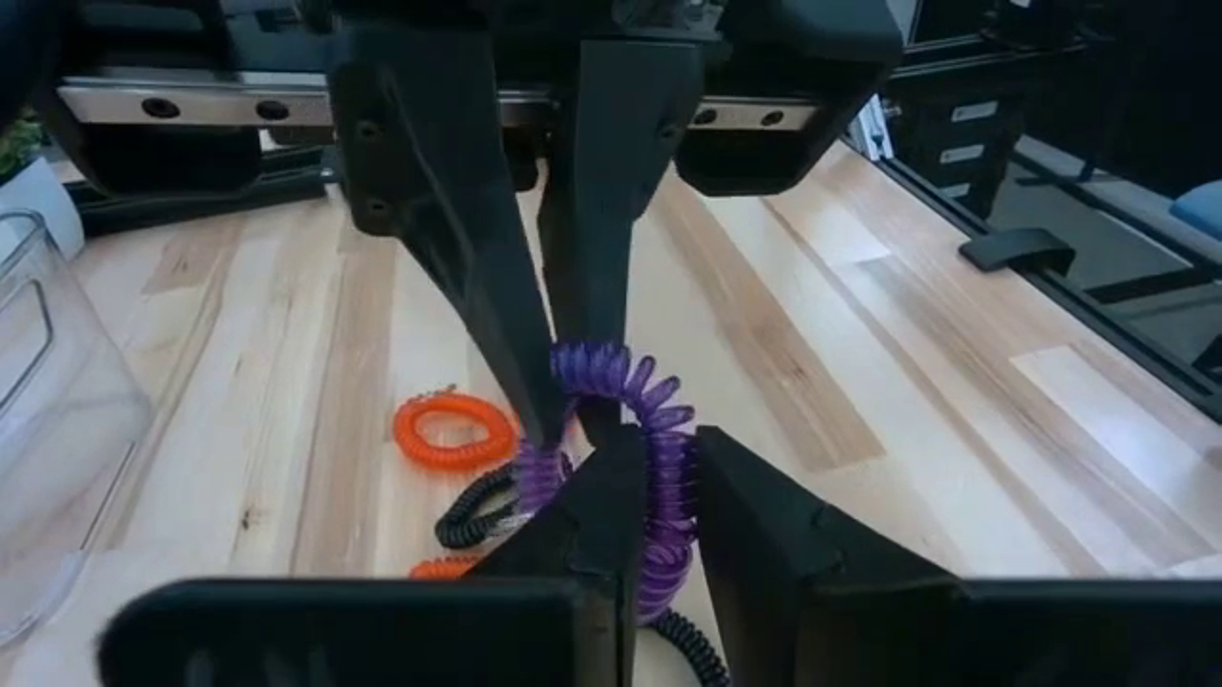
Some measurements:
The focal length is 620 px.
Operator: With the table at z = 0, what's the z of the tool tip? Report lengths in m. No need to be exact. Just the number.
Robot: 0.14
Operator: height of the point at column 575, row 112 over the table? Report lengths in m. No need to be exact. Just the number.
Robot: 0.18
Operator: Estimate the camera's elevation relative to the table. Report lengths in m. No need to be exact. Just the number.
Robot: 0.23
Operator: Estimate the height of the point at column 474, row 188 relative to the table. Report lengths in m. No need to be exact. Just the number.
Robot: 0.18
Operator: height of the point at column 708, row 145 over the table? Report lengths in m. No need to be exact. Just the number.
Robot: 0.16
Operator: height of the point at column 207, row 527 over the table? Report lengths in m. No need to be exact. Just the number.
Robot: 0.00
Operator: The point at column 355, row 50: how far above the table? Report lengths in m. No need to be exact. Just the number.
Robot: 0.20
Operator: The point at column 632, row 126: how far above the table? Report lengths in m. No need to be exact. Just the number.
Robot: 0.17
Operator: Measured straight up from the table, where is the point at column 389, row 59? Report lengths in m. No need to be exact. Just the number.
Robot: 0.20
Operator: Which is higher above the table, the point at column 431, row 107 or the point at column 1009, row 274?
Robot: point at column 431, row 107
